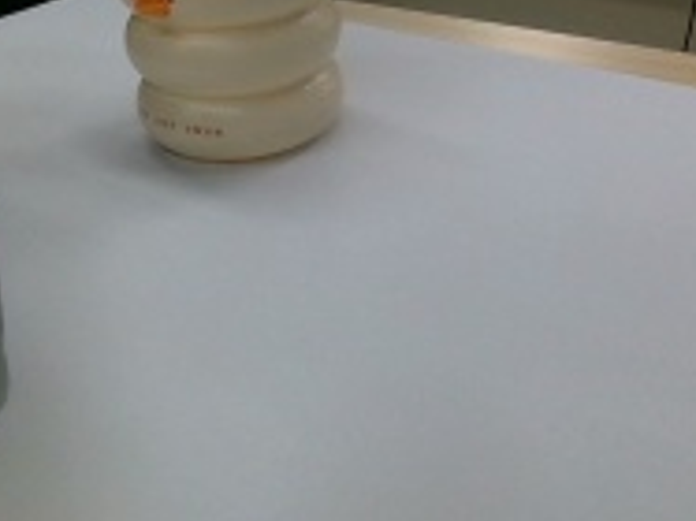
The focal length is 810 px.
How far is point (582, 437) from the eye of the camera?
22.9 centimetres

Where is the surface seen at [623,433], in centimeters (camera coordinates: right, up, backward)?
(7.5, -4.7, -22.9)

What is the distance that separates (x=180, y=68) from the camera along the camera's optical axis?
34.4cm

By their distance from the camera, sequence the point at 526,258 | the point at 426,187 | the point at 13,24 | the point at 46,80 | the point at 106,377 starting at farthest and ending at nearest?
the point at 13,24, the point at 46,80, the point at 426,187, the point at 526,258, the point at 106,377

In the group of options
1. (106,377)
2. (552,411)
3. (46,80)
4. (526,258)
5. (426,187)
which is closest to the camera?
(552,411)

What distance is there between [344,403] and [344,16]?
42.6 cm

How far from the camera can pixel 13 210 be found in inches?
13.73

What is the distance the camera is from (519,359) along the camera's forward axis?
0.26 metres

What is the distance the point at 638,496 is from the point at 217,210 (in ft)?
0.65

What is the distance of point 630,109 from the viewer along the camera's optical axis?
1.299ft

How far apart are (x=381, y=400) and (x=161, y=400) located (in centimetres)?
6.7

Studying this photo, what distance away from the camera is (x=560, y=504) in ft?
0.69

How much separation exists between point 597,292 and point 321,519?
12.8cm

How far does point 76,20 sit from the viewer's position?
58.0cm

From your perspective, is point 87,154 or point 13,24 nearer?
point 87,154

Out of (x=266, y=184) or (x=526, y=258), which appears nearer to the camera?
(x=526, y=258)

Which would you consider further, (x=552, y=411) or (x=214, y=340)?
(x=214, y=340)

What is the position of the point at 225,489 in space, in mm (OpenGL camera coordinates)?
(-33, -61, -219)

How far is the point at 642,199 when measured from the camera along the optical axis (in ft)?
1.08

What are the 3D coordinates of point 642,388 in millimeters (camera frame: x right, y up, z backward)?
(86, -37, -243)

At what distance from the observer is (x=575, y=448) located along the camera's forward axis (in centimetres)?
22.6

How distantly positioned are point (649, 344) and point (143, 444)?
157 mm

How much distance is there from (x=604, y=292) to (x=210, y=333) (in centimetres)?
13.5
